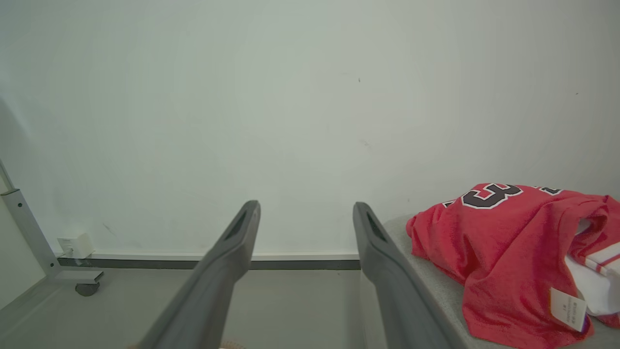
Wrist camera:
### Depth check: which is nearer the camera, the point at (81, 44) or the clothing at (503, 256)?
The clothing at (503, 256).

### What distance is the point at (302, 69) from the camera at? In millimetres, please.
584 millimetres.

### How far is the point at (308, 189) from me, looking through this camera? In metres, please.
0.714 metres.

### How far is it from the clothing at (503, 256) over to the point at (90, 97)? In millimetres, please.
979 millimetres.

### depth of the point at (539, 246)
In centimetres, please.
22.4 centimetres.

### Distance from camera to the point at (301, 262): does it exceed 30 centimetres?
Yes.

